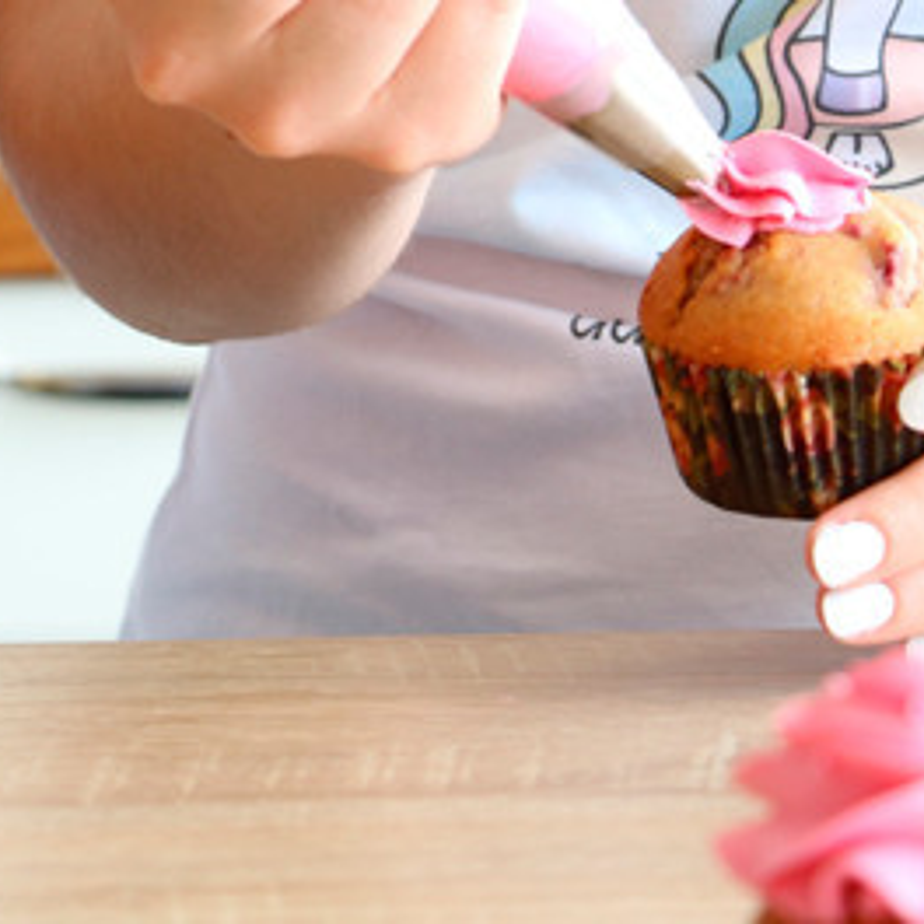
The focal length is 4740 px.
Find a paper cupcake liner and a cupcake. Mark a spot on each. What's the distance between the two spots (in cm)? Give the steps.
Paper cupcake liner: at (782, 432), depth ≈ 96.4 cm
Cupcake: at (796, 327), depth ≈ 95.1 cm
Difference in the image plane ≈ 2.1 cm
Depth difference = 96.4 - 95.1 = 1.3 cm
Distance = sqrt(difference in the image plane^2 + depth difference^2) = sqrt(2.1^2 + 1.3^2) = 2.5 cm
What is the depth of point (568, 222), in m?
1.055
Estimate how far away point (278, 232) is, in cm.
96.8
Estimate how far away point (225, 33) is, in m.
0.851
